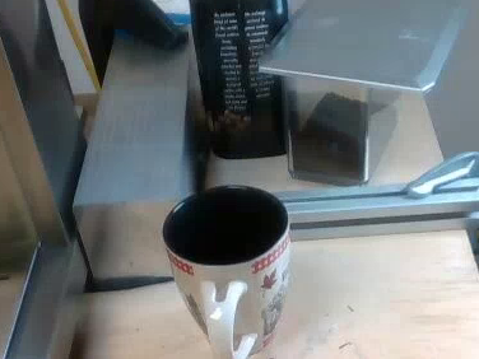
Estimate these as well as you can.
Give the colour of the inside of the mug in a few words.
Black

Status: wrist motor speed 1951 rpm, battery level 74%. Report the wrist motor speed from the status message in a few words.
1951 rpm

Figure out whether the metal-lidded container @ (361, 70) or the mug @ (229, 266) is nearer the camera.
the mug

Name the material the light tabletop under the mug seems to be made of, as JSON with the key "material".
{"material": "wood"}

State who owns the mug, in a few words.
Can't tell from the photo

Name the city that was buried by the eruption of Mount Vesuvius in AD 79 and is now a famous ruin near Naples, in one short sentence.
The city was Pompeii.

